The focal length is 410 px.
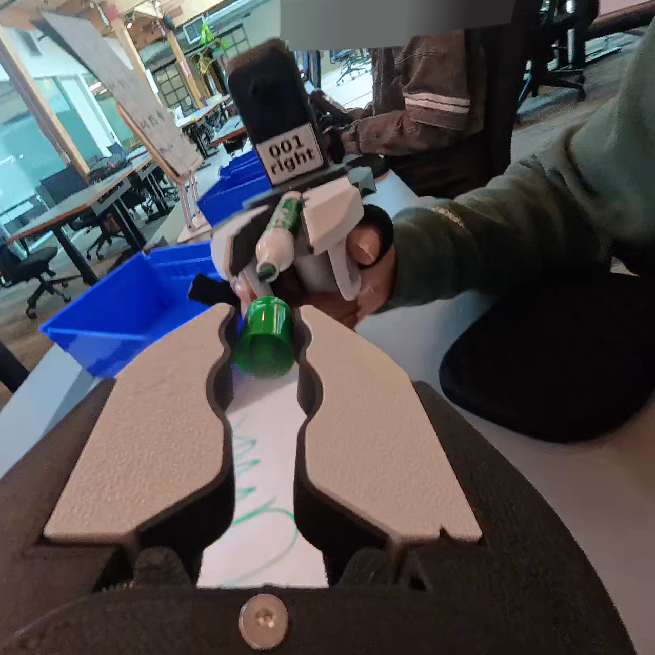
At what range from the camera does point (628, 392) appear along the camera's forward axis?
0.29 metres

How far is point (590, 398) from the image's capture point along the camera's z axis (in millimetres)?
292

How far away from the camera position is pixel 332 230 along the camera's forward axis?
0.17 m

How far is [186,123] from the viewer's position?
4.80 metres

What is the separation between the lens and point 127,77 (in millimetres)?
1083

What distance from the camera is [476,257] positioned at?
0.36m

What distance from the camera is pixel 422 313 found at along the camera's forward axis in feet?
1.49

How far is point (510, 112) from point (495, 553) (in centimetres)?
114.2

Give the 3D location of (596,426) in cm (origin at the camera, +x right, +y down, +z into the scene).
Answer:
(16.2, 6.3, 28.5)

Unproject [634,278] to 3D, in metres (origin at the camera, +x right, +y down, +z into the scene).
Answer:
(0.236, -0.038, 0.373)

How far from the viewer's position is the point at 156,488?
65 millimetres

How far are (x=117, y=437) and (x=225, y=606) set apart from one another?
4.0 cm

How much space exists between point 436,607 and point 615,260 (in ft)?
1.45

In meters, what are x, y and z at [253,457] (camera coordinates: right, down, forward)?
(-0.070, 0.117, 0.358)

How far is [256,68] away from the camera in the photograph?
25.1 cm
